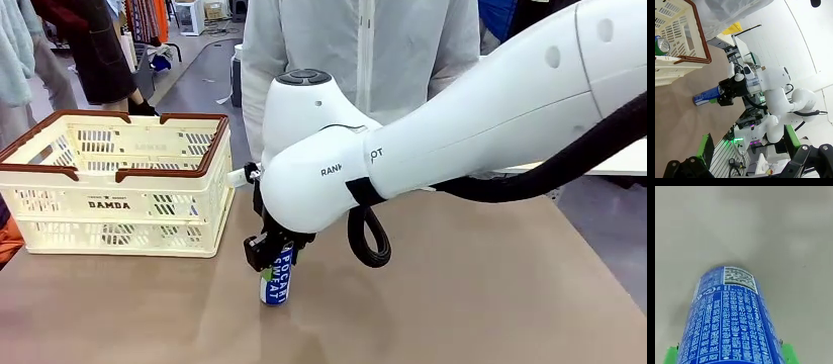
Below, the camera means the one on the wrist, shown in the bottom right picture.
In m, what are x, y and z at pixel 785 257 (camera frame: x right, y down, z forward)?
(0.031, -0.012, 0.214)

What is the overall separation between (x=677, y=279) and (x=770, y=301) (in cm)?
7.3

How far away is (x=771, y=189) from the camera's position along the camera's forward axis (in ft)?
0.66

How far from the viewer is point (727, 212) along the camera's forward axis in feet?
0.68

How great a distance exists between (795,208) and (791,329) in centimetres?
9.2

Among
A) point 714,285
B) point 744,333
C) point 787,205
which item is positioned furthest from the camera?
point 787,205

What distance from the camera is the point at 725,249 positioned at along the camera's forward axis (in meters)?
0.21

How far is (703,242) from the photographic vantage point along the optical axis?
0.21 meters

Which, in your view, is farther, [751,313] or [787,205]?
[787,205]

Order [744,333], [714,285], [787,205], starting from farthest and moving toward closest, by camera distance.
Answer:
[787,205] > [714,285] > [744,333]

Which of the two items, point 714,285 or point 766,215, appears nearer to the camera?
point 714,285

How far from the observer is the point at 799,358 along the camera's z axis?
0.23 metres

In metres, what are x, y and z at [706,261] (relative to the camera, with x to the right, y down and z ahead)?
(-0.028, -0.010, 0.215)

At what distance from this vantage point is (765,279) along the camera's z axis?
0.22m

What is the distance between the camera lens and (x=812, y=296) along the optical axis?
0.22 m

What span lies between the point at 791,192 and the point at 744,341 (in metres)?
0.13

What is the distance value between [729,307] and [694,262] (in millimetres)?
90

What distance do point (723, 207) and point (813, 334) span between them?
4.77 inches

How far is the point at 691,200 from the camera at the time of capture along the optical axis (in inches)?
8.05

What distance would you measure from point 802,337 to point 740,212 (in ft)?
0.36

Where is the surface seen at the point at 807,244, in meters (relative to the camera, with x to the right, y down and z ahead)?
(0.047, -0.022, 0.211)

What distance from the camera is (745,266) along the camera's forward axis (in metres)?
0.22
